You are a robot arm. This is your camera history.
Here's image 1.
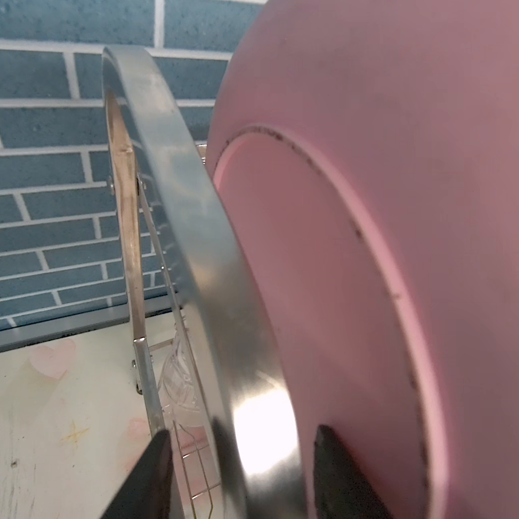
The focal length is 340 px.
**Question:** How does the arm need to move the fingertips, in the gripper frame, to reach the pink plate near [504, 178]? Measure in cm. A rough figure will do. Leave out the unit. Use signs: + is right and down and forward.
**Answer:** [4, -7, -1]

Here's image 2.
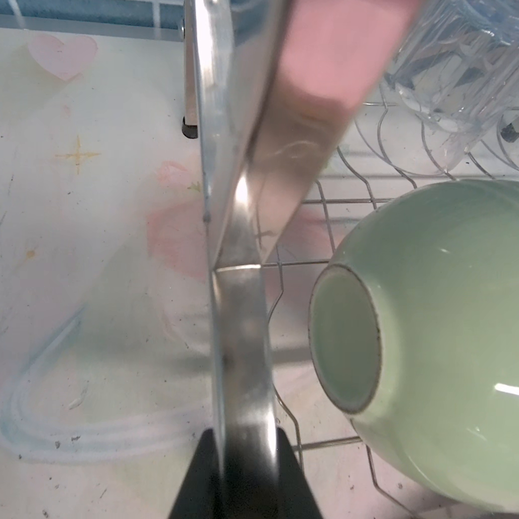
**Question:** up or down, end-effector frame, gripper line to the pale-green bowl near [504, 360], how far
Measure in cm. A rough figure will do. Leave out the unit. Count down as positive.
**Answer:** -2

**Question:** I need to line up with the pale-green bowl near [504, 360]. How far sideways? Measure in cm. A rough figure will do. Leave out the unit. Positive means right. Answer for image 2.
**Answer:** 7

